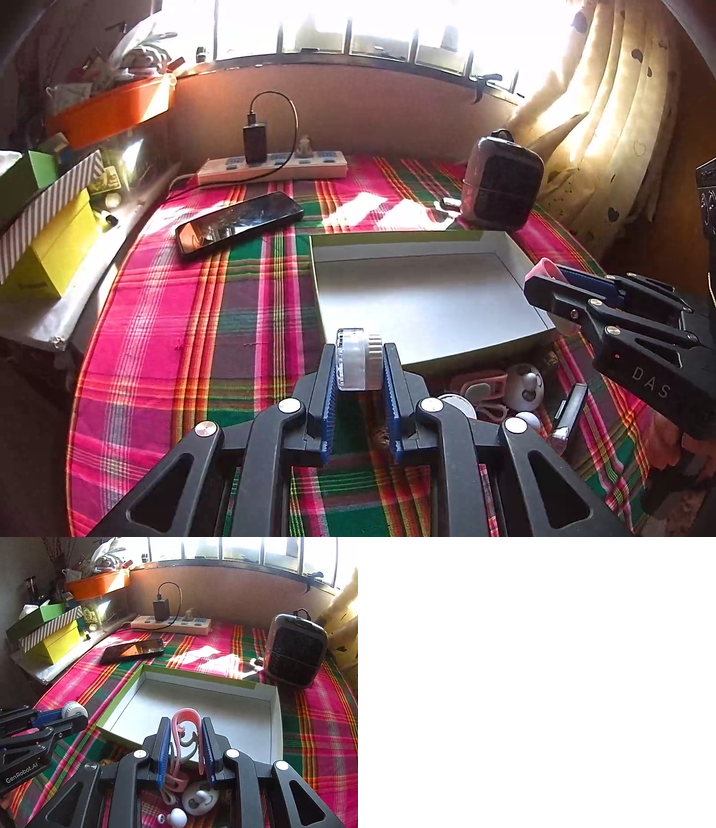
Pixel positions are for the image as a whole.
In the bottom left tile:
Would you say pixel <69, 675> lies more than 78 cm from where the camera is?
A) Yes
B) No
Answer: B) No
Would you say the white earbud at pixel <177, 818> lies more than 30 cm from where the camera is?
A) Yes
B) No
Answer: B) No
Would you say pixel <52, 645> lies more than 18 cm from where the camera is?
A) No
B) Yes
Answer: B) Yes
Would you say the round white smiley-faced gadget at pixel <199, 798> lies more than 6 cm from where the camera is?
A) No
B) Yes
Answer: B) Yes
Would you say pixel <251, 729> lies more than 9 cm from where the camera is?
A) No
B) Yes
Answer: B) Yes
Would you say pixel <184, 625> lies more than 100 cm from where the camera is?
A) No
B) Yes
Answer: A) No
